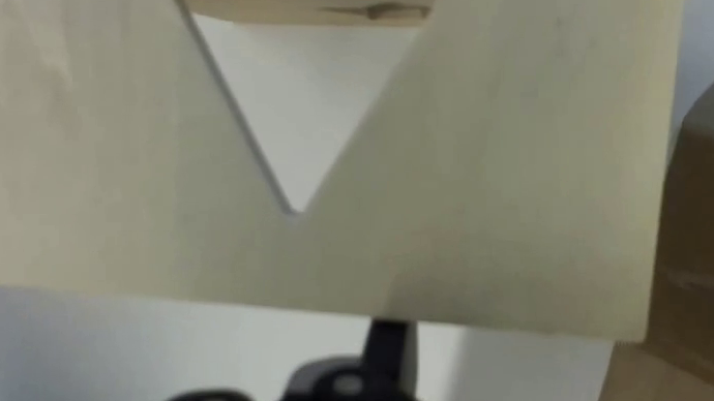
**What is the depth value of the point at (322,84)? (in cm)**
26.5 cm

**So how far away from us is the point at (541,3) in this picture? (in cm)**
12.4 cm

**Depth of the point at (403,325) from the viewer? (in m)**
0.136 m

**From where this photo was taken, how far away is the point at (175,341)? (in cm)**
29.0 cm

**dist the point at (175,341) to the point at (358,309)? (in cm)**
17.1 cm

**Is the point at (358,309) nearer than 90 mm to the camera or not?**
No

